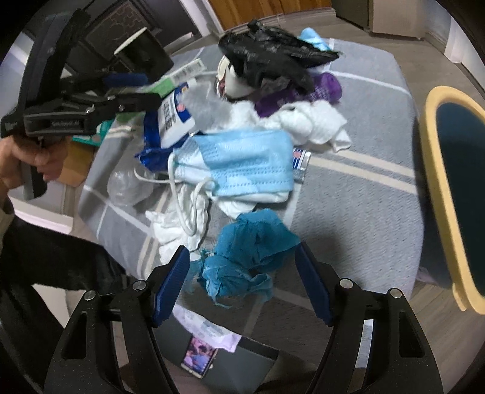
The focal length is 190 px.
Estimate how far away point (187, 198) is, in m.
0.148
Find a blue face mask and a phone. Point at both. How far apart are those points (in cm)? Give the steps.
Blue face mask: pixel (236, 161), depth ≈ 11.8 cm
Phone: pixel (199, 356), depth ≈ 28.6 cm
Difference across the image ≈ 36.5 cm
Depth difference = 28.6 - 11.8 = 16.8 cm
Straight-line distance = √(difference across the image² + depth difference²) = √(36.5² + 16.8²) = 40.2 cm
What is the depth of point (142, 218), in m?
0.190
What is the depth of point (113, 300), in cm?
6.1
